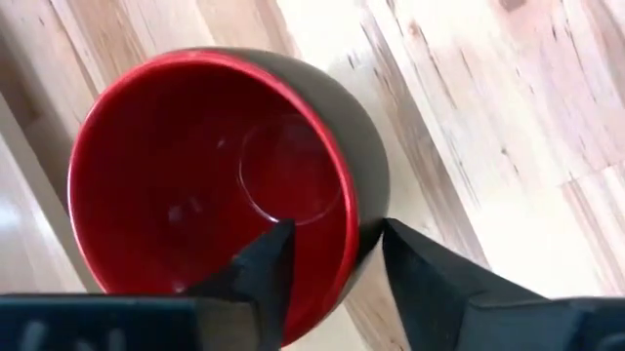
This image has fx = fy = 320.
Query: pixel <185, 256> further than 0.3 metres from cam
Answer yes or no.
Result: No.
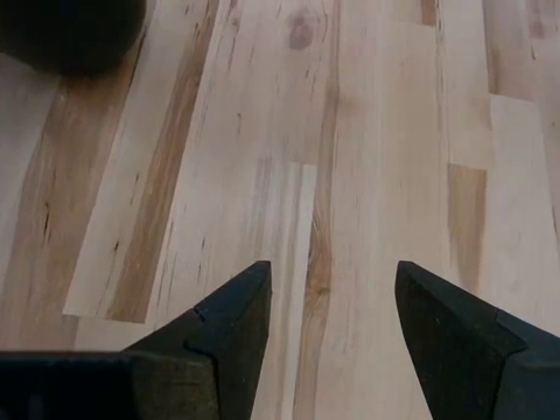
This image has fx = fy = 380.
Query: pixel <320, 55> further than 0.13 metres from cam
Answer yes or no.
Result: Yes.
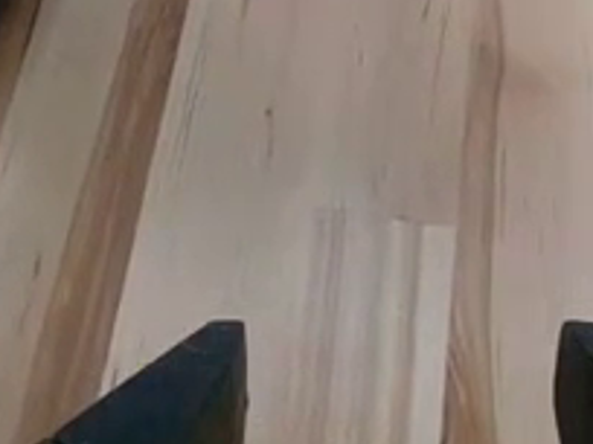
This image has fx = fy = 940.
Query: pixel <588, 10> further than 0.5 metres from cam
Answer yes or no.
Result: No.
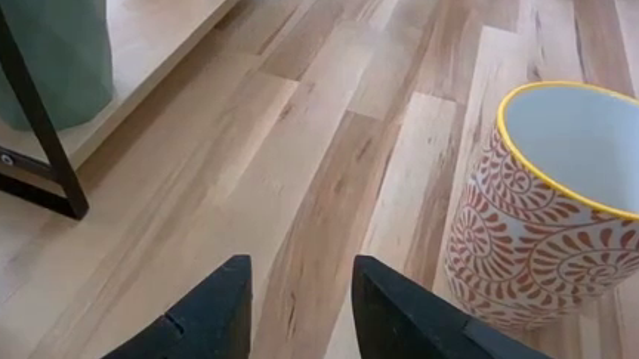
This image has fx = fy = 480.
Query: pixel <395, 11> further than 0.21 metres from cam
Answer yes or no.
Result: Yes.
